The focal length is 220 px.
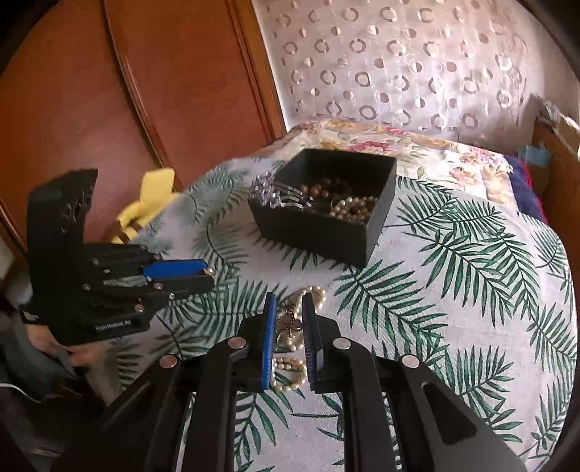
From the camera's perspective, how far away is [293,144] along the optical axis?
3.541ft

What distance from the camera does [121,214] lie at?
0.510 meters

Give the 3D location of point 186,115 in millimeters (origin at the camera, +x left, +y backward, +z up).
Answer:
(461, -808, 581)

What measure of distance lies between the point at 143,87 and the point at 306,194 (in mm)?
884

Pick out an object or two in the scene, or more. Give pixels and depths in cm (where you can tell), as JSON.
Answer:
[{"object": "wooden wardrobe", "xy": [108, 90]}, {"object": "black open box", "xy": [315, 236], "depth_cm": 20.6}, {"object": "necklace", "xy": [290, 370]}, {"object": "floral cloth", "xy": [435, 145], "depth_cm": 91.1}]

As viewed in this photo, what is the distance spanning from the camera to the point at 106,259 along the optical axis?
0.150 metres

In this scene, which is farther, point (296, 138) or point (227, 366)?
point (296, 138)

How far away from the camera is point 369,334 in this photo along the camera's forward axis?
0.159m

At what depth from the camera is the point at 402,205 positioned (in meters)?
0.249

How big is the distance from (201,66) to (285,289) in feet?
3.669

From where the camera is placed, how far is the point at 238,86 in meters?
0.977

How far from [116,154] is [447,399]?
1012mm

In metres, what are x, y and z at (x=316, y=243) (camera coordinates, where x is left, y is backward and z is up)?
(-0.026, -0.213, 0.002)

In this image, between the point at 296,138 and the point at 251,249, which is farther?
the point at 296,138

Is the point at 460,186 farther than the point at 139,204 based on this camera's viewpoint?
Yes

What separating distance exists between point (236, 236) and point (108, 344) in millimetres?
235

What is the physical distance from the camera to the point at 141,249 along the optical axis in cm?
18.4

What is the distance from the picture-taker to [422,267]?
18.6 centimetres
